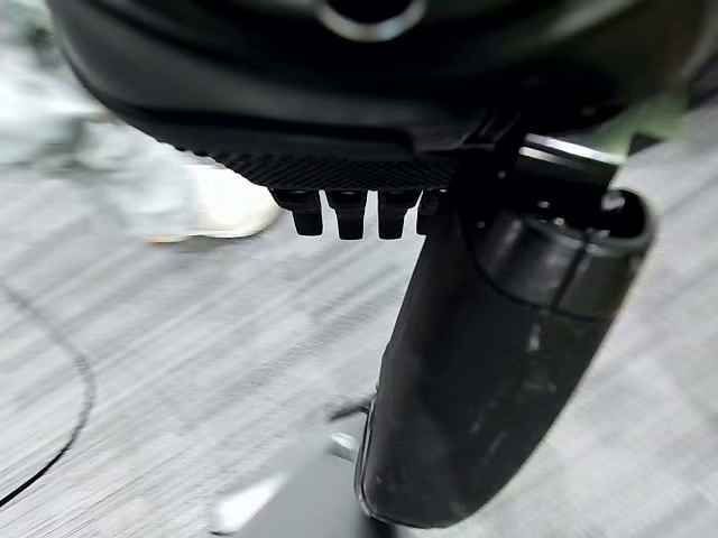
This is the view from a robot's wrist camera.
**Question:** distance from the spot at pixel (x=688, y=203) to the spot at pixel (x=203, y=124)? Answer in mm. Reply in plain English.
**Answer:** Taking depth into account, the spot at pixel (x=688, y=203) and the spot at pixel (x=203, y=124) are 800 millimeters apart.

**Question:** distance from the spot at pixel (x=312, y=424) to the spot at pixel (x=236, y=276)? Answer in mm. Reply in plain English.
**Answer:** Taking depth into account, the spot at pixel (x=312, y=424) and the spot at pixel (x=236, y=276) are 288 millimeters apart.

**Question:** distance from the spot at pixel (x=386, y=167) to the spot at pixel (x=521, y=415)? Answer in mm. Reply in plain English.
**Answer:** Taking depth into account, the spot at pixel (x=386, y=167) and the spot at pixel (x=521, y=415) are 53 millimeters apart.

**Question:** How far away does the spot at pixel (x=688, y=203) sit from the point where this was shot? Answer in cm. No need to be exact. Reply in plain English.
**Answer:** In this image, the depth of the spot at pixel (x=688, y=203) is roughly 60 centimeters.

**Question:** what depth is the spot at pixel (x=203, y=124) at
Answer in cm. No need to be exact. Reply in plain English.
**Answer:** The camera is separated from the spot at pixel (x=203, y=124) by 6 centimeters.

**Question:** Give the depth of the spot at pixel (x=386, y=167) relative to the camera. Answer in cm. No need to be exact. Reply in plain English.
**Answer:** Seen from the camera, the spot at pixel (x=386, y=167) lies at a depth of 7 centimeters.

